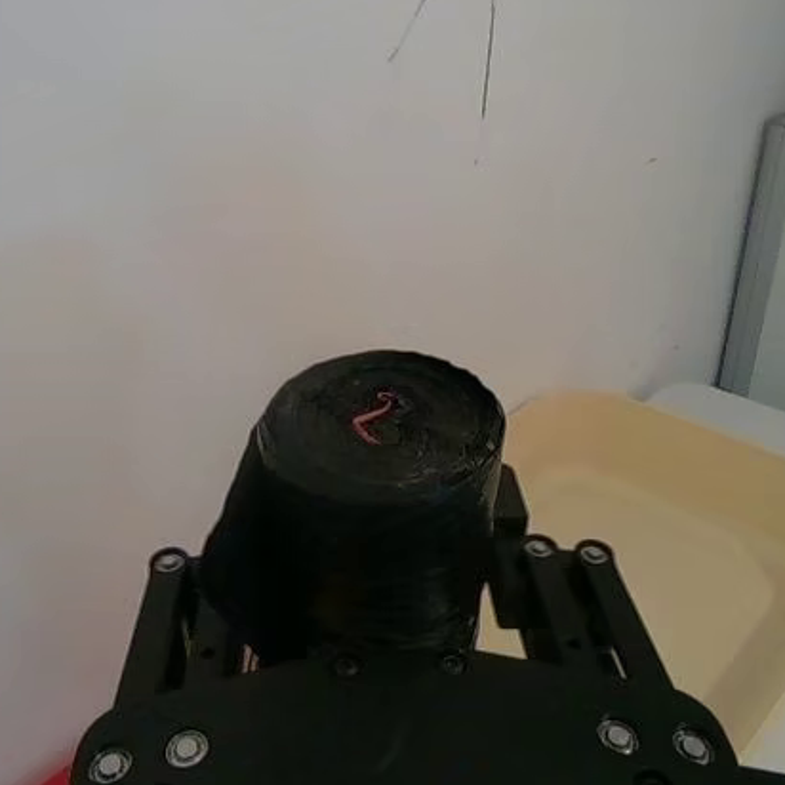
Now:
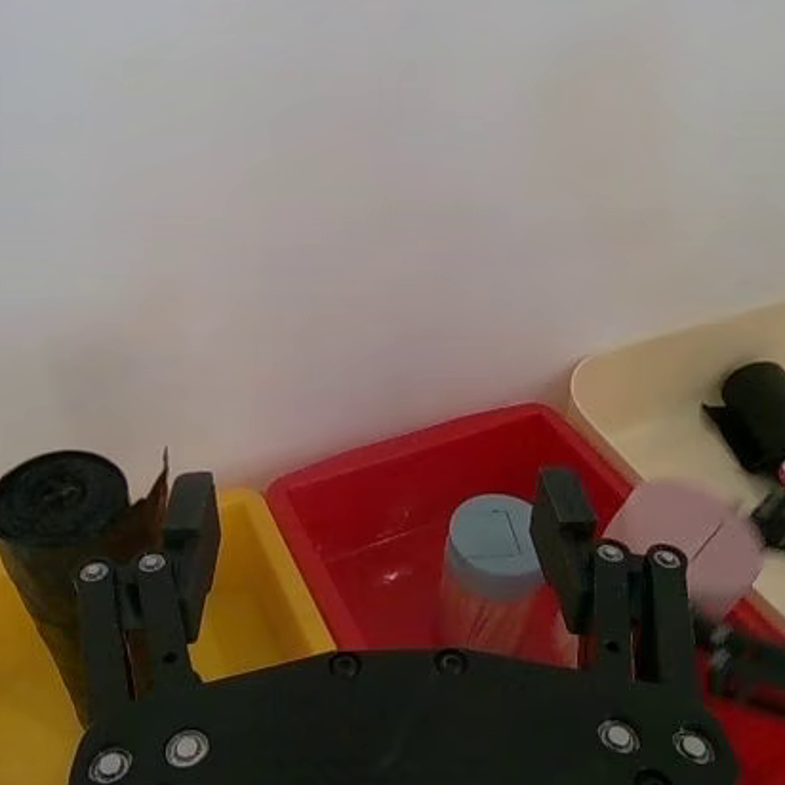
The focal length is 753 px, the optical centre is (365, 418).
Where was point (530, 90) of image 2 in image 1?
[70, 371]
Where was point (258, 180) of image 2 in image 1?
out of view
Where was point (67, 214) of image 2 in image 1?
out of view
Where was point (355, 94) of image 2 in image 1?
out of view
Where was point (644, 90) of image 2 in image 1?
[210, 326]
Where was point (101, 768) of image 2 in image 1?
on the gripper
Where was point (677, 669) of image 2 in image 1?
on the gripper
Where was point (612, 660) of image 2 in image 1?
on the gripper
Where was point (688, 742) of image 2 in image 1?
on the gripper
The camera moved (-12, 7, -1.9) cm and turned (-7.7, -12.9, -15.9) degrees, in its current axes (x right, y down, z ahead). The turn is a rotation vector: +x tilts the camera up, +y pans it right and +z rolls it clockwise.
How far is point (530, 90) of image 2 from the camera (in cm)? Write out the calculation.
Same point in image 1: (70, 371)
Lens distortion: small
Corrected for the turn = (70, 371) rotated by (7.7, 12.9, 15.9) degrees = (283, 220)
Disparity in x = 283 - 530 = -247 px
Pixels from centre = 283 - 365 = -82 px
Depth = (focal length * move right - pixels from centre * move ahead) / disparity = (753 * (-12) - (-82) * (-1.9)) / (-247) = (-9036 - 155.8) / (-247) = -9191.8 / (-247) = 37.2 cm
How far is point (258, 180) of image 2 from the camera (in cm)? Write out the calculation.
Same point in image 1: out of view, so can't triangulate
Estimated depth: about 33.1 cm
